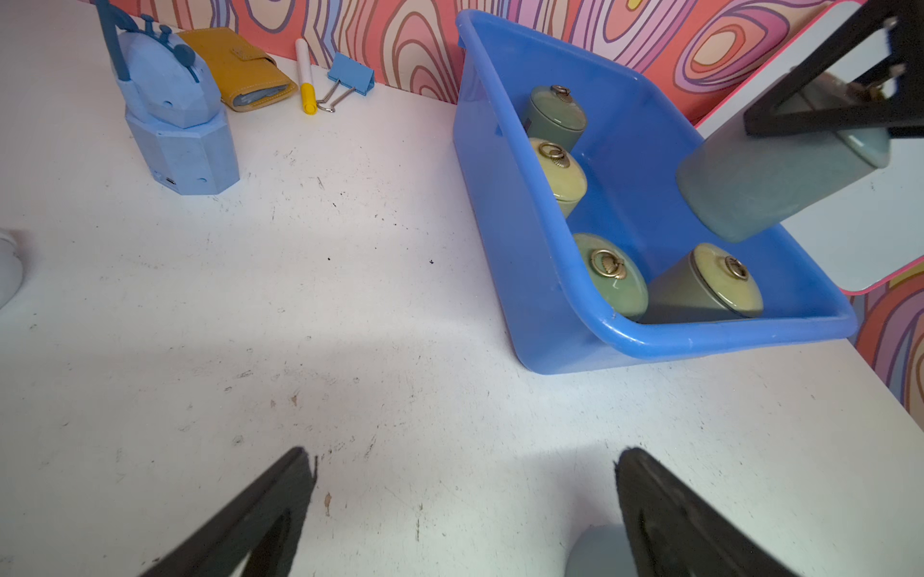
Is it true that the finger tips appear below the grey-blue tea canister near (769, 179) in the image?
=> Yes.
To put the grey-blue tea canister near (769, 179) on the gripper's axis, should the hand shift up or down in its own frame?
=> It's up in the gripper's frame.
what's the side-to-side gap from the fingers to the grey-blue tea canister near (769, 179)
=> It's 8.3in to the right.
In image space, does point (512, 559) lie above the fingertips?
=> No.
